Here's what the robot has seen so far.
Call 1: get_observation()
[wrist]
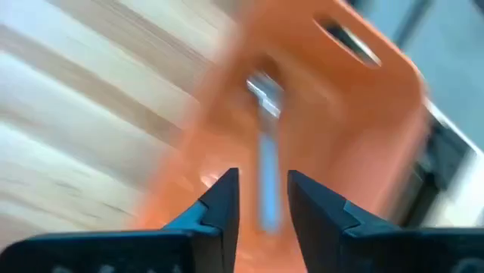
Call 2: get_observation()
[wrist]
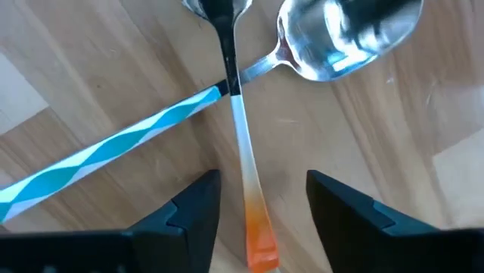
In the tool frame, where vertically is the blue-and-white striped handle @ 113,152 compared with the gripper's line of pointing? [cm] 2.0 cm up
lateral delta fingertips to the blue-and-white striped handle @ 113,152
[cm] 5.8 cm to the left
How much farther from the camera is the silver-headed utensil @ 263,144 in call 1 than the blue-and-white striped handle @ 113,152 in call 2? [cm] 13.2 cm
